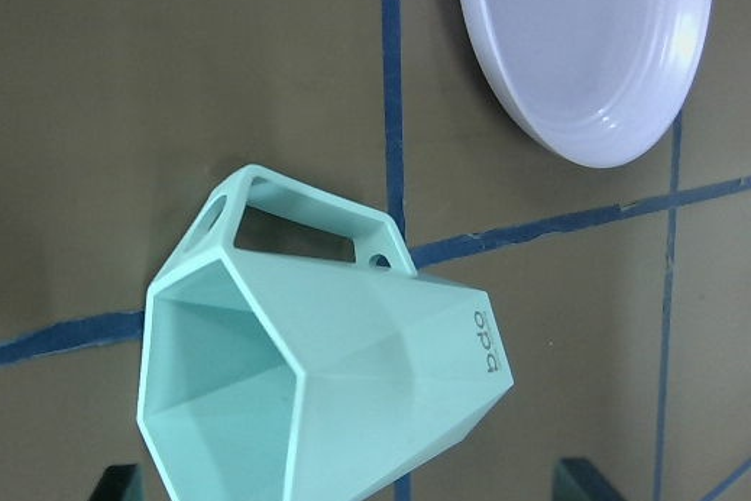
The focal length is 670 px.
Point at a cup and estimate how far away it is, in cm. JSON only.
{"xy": [317, 393], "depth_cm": 16.5}
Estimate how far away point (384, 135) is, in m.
0.27
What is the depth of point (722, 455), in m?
0.52
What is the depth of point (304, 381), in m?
0.16
